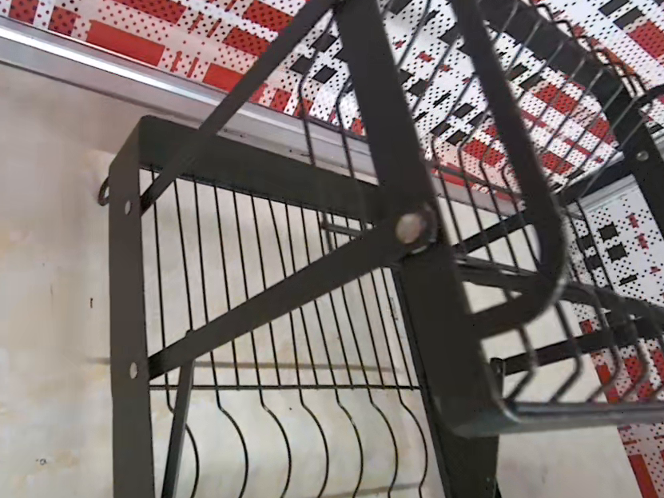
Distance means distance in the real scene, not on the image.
The direct distance between the spot at pixel <654, 41> and the spot at pixel <157, 85> works out to 51 cm.
The z-distance from the camera to the spot at pixel <20, 5> is 40 cm.
Looking through the camera, the spot at pixel <654, 41> is about 62 cm away.
From the lens, the spot at pixel <157, 85> is about 46 cm away.
Judging by eye, the spot at pixel <622, 268> is 83 cm from the camera.
The estimated distance from the spot at pixel <622, 268> to the spot at pixel <308, 380> is 58 cm.
The range from the camera to the spot at pixel <521, 497> is 55 cm.
